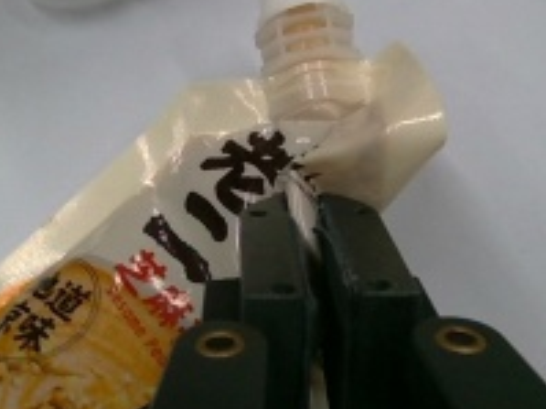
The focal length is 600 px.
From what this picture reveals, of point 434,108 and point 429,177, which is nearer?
point 434,108

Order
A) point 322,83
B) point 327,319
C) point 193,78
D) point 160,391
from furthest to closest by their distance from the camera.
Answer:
point 193,78, point 322,83, point 327,319, point 160,391

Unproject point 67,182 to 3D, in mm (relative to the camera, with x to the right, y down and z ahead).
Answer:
(-51, -5, 147)

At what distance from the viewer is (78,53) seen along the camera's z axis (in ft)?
0.56

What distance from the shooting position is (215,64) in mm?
167

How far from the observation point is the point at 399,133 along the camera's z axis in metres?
0.09

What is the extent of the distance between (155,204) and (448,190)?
7.3 cm

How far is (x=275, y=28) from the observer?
0.398 ft

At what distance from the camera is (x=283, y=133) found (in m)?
0.11

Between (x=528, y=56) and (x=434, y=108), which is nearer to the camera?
(x=434, y=108)

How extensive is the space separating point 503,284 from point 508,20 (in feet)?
0.27

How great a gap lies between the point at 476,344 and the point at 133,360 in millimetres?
63

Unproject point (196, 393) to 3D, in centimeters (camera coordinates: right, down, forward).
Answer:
(-0.8, 1.9, 6.0)

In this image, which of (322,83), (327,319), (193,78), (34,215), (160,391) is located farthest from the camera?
(193,78)

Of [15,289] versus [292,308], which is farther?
[15,289]

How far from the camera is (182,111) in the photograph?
130 mm

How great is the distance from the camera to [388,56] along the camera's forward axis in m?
0.11

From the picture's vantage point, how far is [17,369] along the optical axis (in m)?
0.11

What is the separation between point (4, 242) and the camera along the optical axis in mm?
139

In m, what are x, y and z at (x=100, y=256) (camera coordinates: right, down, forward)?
(-0.033, 0.010, 0.112)

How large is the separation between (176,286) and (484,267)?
74mm

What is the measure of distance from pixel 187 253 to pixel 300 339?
0.110ft

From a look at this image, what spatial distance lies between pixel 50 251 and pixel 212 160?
0.04 metres
